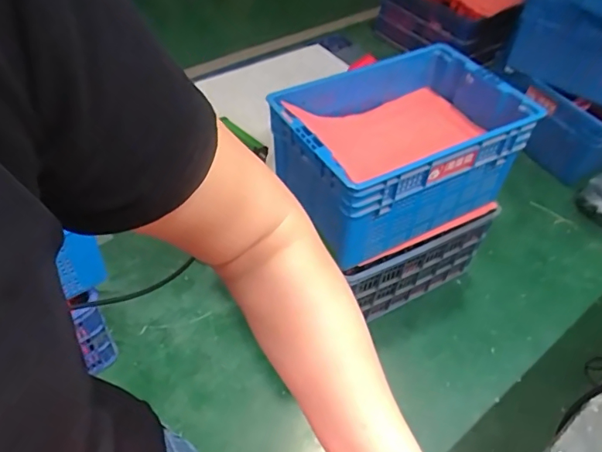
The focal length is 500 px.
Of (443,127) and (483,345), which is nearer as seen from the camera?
(443,127)

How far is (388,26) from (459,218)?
110.5 cm

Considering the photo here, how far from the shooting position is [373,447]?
294 millimetres

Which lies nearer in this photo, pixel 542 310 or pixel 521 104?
pixel 521 104

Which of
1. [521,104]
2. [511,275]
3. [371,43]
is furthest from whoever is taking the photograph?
[371,43]

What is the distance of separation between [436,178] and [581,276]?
0.772m

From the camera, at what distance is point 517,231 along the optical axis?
65.64 inches

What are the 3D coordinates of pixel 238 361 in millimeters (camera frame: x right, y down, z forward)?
(-173, 378, 1390)

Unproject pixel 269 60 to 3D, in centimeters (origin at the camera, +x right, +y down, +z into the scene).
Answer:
(-13.1, -69.1, 209.0)

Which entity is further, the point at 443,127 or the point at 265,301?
the point at 443,127

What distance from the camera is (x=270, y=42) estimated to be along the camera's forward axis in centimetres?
233.8

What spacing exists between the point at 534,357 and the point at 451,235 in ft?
1.357

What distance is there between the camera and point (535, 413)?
1286 mm

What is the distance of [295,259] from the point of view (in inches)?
12.39

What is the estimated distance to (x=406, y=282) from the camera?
1.412 meters

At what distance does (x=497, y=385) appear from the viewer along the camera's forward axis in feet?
4.348

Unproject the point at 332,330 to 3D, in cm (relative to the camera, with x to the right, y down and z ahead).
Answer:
(1.9, 6.5, 30.8)

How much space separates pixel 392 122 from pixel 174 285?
2.590 ft

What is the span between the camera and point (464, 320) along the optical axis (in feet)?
4.803

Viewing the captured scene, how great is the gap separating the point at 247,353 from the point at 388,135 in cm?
70.9

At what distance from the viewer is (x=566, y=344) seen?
1387 millimetres

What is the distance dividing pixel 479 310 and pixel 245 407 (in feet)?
2.385

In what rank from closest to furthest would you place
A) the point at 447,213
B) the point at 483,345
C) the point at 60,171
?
the point at 60,171 < the point at 447,213 < the point at 483,345
